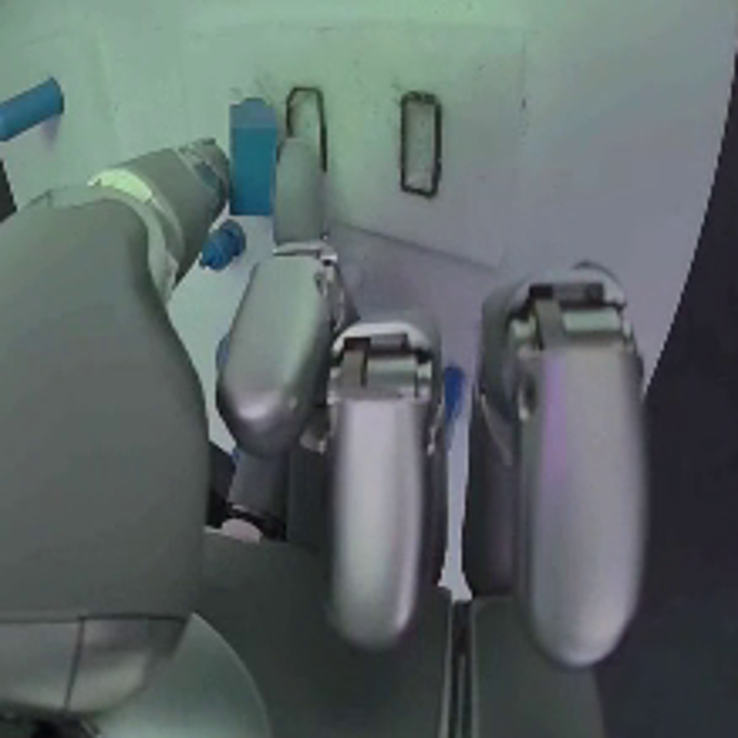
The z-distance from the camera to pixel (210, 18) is 13.4 cm.
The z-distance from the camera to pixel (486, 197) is 12.4 cm.
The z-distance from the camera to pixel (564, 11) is 9.6 cm.
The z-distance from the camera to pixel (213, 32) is 13.0 cm.
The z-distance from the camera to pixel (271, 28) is 12.1 cm.
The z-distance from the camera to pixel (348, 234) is 15.9 cm.
